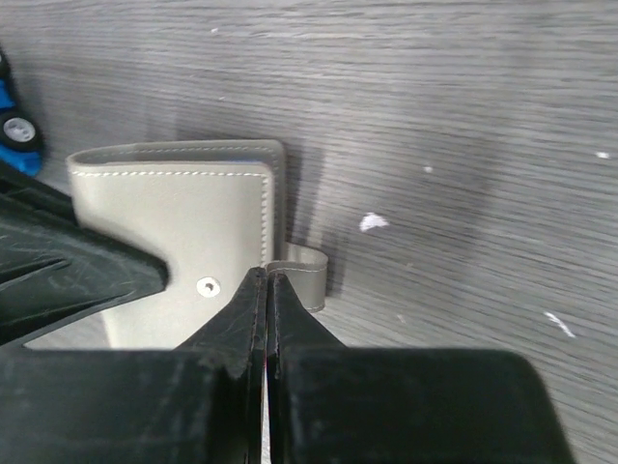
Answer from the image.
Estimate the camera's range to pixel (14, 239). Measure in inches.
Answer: 5.5 inches.
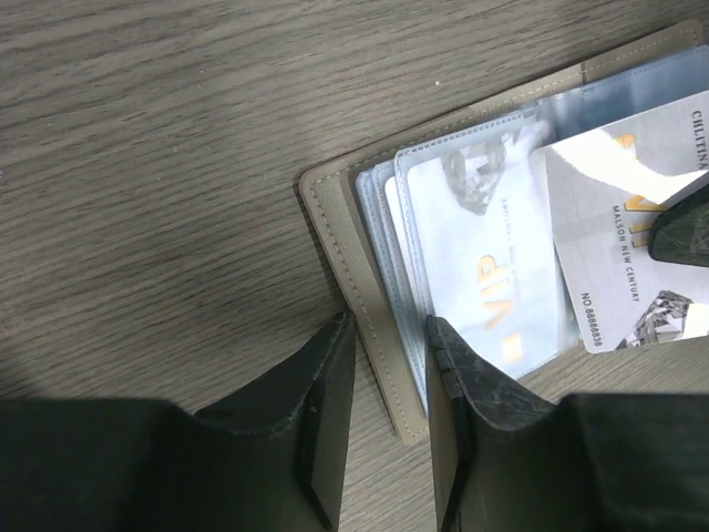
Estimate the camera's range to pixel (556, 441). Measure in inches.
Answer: 1.5 inches.
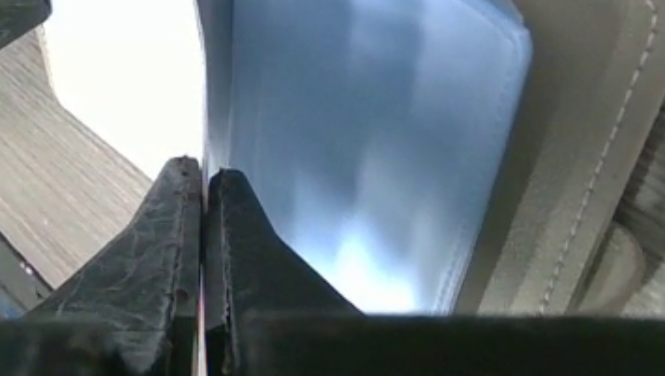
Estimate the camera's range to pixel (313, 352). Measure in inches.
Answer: 1.4 inches.
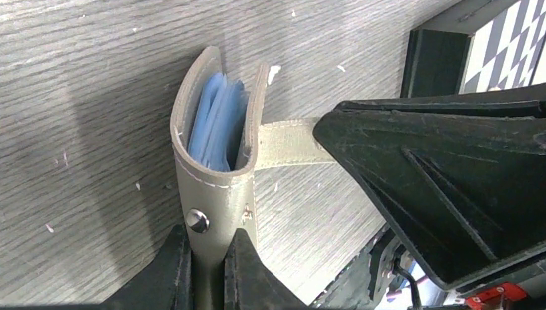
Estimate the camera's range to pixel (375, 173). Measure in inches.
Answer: 6.9 inches.
